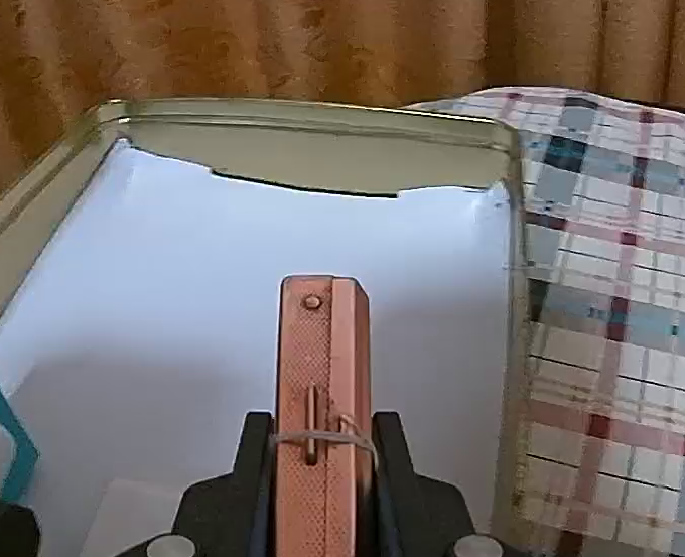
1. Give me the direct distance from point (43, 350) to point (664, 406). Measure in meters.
0.229 meters.
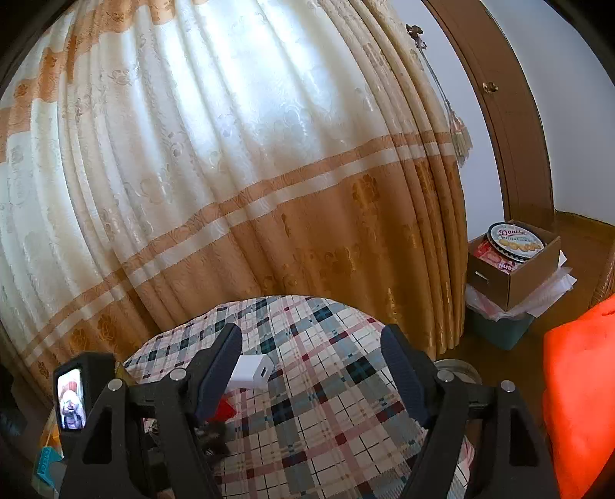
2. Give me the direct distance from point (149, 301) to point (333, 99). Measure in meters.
0.662 meters.
